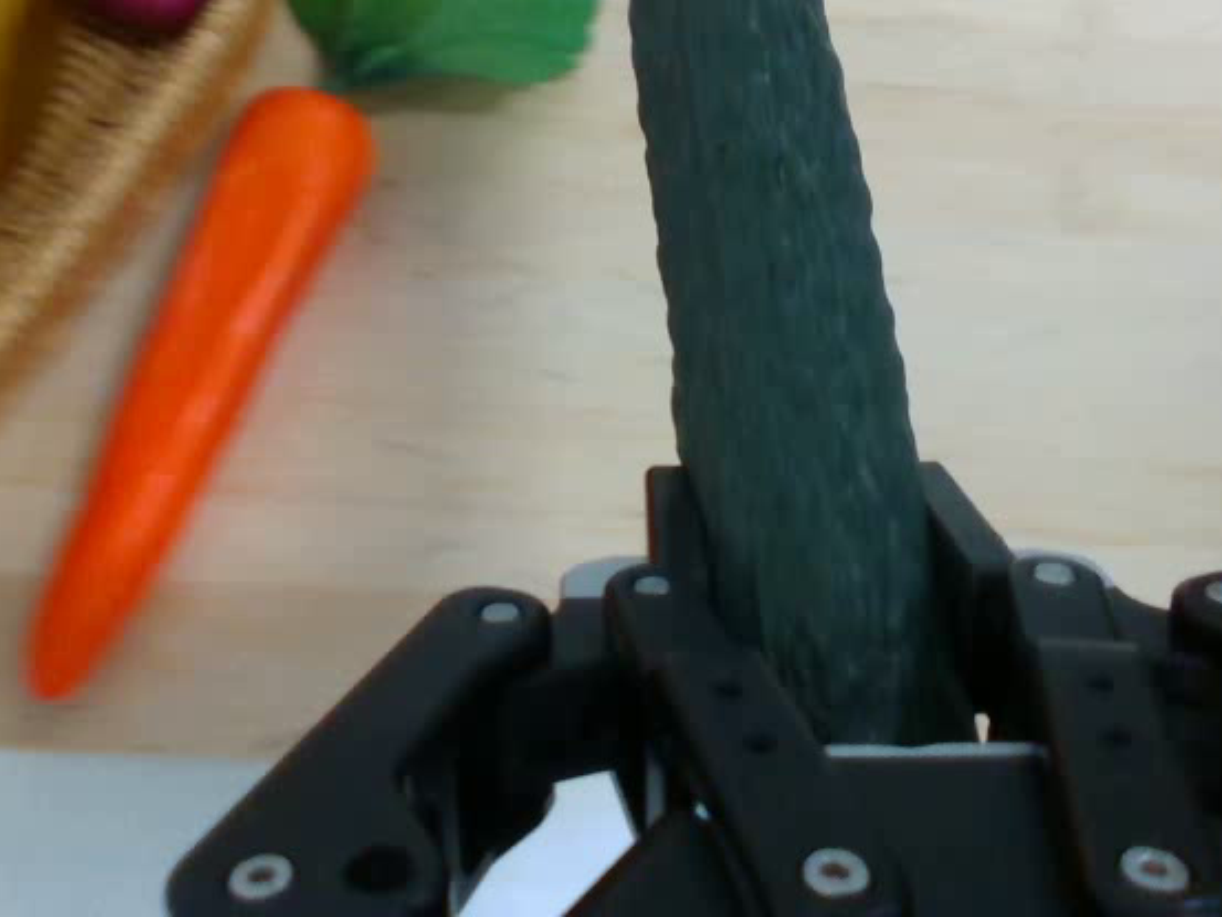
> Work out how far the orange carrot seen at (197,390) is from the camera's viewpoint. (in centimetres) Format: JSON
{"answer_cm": 35.5}
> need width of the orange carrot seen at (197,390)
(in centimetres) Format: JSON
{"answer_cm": 3.2}
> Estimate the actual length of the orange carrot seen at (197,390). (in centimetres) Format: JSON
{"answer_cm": 17.6}
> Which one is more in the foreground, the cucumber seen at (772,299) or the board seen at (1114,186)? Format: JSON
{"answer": "cucumber"}
